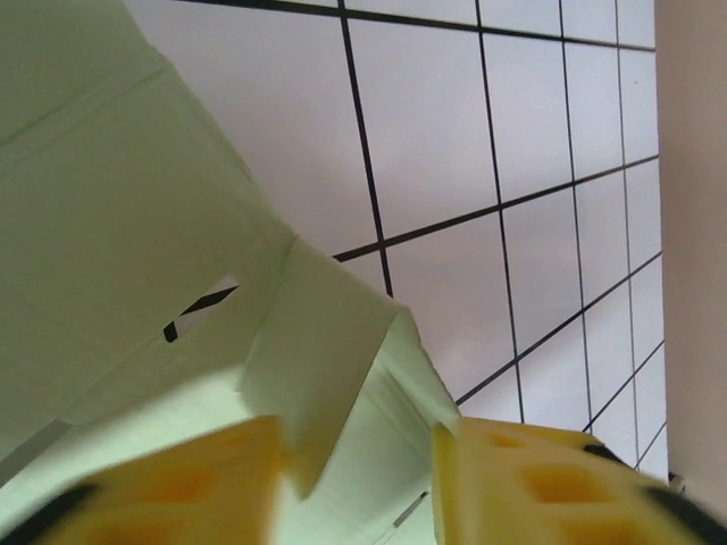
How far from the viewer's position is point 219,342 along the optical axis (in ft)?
0.480

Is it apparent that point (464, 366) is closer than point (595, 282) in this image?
Yes

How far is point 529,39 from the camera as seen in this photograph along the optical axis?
283 millimetres

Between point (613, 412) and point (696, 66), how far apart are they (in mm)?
357

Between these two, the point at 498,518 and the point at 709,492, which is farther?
the point at 709,492

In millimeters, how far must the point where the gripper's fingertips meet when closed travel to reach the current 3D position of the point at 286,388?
20

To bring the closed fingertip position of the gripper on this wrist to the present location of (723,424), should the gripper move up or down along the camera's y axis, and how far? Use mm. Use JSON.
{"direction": "down", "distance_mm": 139}

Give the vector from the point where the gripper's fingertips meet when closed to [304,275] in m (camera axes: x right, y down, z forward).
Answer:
(-0.013, -0.034, 0.003)

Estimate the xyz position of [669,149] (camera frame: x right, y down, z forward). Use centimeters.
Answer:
(32.5, -13.3, 46.9)

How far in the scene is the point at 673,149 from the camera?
1.538ft

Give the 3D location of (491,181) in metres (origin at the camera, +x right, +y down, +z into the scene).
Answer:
(0.076, -0.055, 0.263)

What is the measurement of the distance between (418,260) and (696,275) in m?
0.427

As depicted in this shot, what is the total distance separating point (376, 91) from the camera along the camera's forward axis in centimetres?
20.2

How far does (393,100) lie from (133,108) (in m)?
0.118

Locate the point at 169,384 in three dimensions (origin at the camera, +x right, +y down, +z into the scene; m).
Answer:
(-0.059, 0.034, 0.138)

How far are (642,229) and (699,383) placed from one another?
0.223 meters

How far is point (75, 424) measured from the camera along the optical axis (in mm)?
125

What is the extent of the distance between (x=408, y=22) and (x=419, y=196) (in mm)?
83

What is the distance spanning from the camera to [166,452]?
75mm

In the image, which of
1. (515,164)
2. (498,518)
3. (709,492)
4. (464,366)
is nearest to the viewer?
(498,518)

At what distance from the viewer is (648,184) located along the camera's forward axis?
17.11 inches

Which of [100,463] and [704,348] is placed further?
[704,348]

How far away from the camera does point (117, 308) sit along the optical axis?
128 millimetres

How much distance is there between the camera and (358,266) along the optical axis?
0.201 metres

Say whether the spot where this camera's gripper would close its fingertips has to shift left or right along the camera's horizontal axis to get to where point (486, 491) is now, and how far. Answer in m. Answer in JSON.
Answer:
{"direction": "right", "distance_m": 0.018}

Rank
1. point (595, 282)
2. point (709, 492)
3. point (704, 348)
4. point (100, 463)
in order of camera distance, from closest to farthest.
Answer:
point (100, 463) < point (595, 282) < point (704, 348) < point (709, 492)

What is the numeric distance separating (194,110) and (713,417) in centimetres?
63.8
